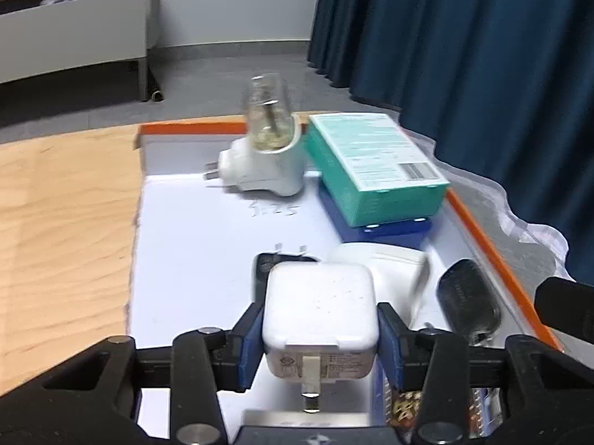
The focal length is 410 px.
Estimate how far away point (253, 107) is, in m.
0.272
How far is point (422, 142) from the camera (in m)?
1.327
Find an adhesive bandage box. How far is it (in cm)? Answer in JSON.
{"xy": [376, 173], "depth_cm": 26.8}
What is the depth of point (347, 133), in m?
0.303
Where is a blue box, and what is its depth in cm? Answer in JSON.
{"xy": [406, 233], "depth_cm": 28.8}
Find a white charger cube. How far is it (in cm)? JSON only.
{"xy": [321, 315], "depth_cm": 13.8}
